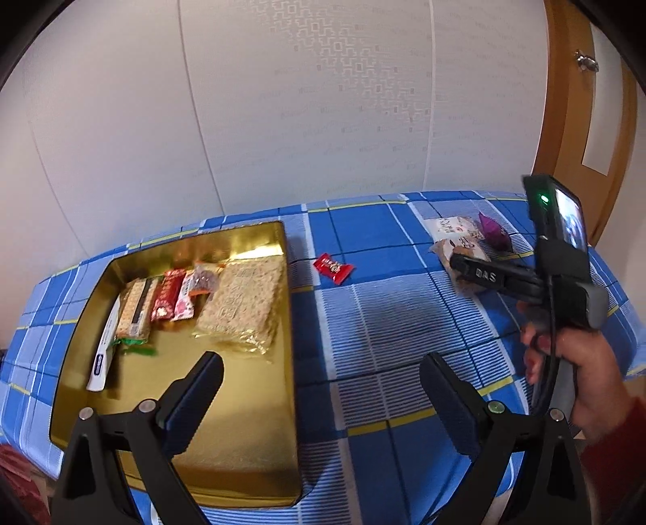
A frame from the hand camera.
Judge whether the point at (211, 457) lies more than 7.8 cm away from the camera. yes
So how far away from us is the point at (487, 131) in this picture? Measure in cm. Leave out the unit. 35.7
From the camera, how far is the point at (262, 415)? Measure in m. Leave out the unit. 0.180
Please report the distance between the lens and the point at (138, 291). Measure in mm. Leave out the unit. 262
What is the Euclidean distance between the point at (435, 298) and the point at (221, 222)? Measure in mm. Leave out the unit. 335
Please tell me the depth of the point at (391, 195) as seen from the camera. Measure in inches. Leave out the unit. 16.0
